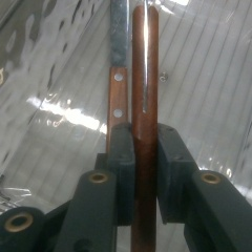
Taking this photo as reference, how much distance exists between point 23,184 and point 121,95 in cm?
8.9

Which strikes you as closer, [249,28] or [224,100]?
[224,100]

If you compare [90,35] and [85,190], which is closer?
[85,190]

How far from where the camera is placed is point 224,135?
0.173 m

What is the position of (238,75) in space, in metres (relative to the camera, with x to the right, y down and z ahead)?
(0.092, -0.042, 0.188)

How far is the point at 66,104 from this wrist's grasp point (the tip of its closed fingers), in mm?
80

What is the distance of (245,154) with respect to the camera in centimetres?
16.4

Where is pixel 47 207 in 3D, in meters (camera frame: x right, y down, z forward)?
(-0.052, 0.054, 0.150)

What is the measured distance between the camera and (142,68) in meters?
0.089

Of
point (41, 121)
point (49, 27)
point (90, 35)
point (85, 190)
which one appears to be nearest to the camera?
point (85, 190)

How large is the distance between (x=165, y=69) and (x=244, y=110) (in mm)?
69

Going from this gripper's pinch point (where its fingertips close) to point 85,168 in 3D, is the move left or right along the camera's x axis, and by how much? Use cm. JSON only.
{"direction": "left", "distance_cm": 3.5}

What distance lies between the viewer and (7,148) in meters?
0.150

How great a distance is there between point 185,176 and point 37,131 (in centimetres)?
12.3

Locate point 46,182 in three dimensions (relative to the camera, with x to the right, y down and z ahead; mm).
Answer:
(-54, 38, 155)

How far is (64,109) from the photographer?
0.554ft

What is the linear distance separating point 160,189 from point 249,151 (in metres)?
0.108

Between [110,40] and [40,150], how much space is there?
0.104 m

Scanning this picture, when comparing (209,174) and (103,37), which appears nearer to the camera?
(209,174)

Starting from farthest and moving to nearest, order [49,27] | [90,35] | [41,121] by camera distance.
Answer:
[90,35]
[41,121]
[49,27]

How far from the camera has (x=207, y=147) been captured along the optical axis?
0.170 metres

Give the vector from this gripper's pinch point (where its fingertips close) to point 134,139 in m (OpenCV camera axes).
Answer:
(-0.003, -0.002, -0.023)

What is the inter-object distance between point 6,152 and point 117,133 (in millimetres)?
97

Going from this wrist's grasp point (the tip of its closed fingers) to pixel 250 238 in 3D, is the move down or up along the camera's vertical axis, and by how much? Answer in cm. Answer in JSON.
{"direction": "down", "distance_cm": 1.7}

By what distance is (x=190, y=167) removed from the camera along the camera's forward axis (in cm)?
7.4

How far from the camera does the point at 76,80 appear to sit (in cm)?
17.6

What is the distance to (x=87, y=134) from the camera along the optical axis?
166mm
